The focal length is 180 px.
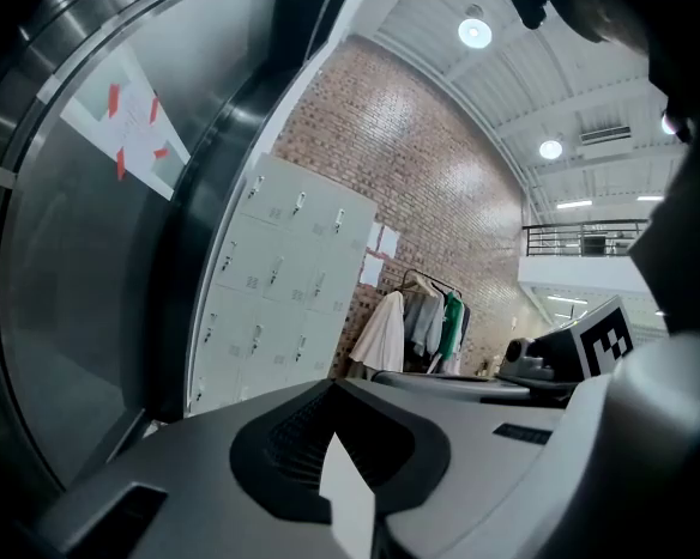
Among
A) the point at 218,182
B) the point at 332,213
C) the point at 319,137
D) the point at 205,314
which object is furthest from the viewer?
the point at 319,137

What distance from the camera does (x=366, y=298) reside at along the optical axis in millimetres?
1806

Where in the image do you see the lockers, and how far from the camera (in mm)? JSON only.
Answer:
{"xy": [278, 295], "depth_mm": 1039}

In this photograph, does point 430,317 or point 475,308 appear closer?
point 430,317

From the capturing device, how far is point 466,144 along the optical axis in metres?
2.715

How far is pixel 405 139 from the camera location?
1.989m

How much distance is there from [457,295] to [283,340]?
2.050m

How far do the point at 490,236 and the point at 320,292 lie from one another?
363.6 cm

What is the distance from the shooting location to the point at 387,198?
1.874m

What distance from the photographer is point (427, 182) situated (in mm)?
2166

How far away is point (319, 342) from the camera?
116.8 cm

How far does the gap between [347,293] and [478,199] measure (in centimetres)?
328.0

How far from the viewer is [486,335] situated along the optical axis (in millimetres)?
3214

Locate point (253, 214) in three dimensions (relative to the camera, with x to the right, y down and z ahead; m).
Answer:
(-0.564, -0.389, 0.952)

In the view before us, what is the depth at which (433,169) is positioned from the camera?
2224 millimetres

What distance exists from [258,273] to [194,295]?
0.372 metres

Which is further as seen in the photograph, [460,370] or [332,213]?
[460,370]

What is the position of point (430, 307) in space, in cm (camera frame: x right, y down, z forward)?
(78.1, 26.1, 166.3)
